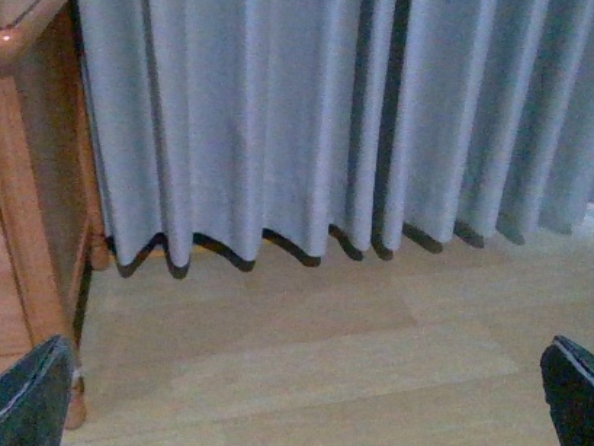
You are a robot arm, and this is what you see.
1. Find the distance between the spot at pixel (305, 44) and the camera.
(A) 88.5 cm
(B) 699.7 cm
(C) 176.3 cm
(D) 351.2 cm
(A) 88.5 cm
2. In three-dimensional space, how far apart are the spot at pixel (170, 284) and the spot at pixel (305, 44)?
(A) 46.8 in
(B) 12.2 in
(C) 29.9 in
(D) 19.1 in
(D) 19.1 in
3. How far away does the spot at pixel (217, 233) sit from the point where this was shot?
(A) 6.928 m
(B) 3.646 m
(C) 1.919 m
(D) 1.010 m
(D) 1.010 m
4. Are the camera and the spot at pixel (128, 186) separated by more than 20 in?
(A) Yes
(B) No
(A) Yes
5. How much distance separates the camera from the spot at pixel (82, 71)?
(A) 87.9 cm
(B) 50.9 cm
(A) 87.9 cm
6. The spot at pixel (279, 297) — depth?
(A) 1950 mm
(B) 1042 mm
(B) 1042 mm
